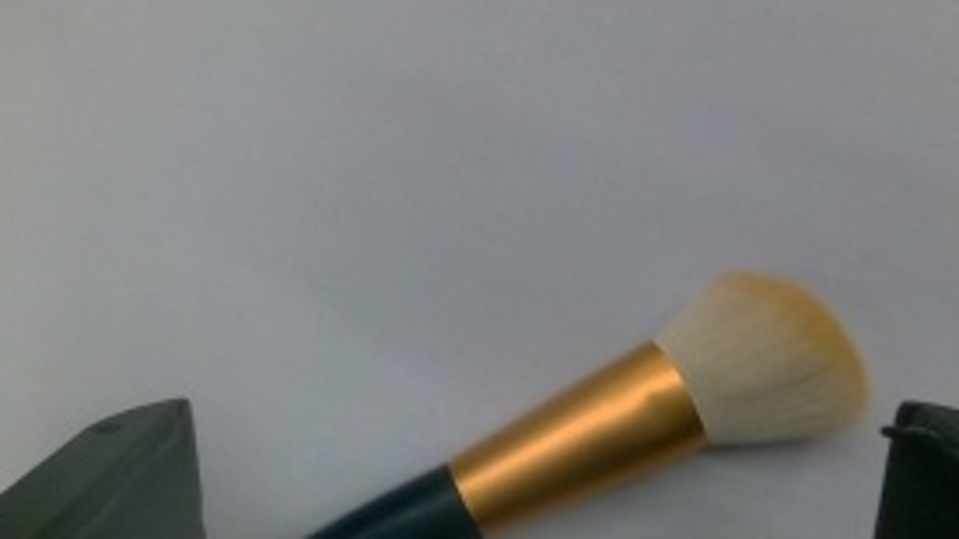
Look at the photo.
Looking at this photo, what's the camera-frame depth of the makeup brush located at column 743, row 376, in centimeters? 13.7 centimeters
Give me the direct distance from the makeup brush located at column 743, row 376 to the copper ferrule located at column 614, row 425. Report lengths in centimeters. 2.5 centimeters
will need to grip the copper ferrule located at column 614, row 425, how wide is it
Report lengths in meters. 0.019 meters
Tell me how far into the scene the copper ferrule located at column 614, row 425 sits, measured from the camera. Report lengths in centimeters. 14.2 centimeters
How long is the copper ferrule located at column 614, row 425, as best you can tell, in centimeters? 4.5 centimeters
